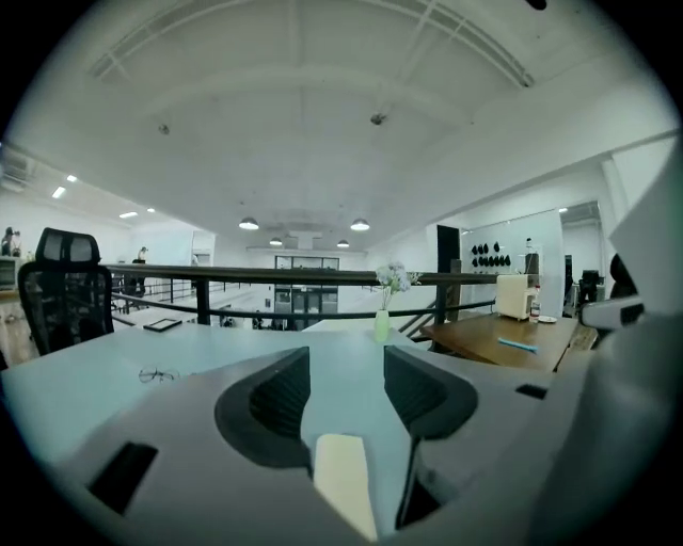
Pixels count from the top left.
Could you figure out which of the spot at x=354, y=190 and the spot at x=323, y=130 is farther away?

the spot at x=354, y=190

Given the spot at x=408, y=194 and the spot at x=245, y=158, return the one farther from the camera.

the spot at x=408, y=194

From the camera, how far is the spot at x=447, y=261 (metres)? Roughly is fine.

3.8 m

How far into the scene is the spot at x=270, y=323, counting from the camera (metres)? Roughly is fine.

6.5 m

